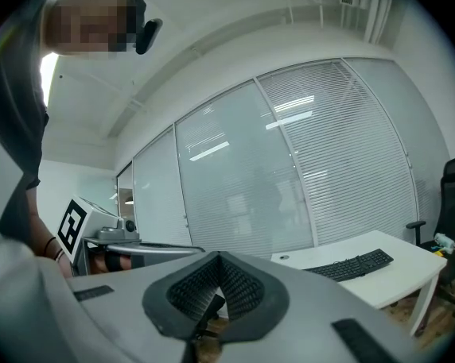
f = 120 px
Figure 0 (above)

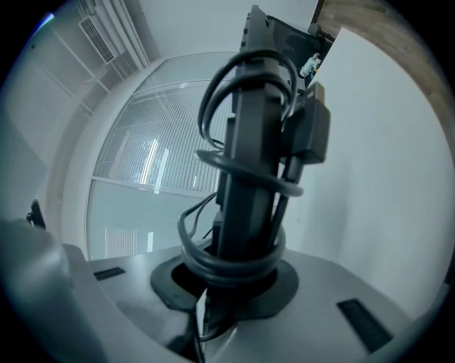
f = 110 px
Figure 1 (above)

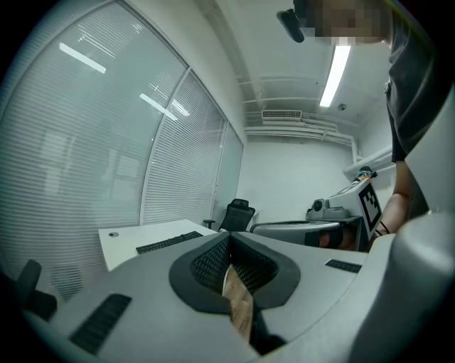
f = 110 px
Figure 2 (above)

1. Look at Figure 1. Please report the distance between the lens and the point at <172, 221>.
52.2 centimeters
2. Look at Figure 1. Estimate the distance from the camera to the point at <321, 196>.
25.6 centimeters
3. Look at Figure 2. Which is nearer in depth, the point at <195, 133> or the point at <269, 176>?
The point at <195, 133>
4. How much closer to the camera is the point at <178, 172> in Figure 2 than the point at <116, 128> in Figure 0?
108.5 centimeters
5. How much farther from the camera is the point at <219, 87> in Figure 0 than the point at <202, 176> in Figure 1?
53.8 centimeters
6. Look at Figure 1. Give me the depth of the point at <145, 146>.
62.8 centimeters
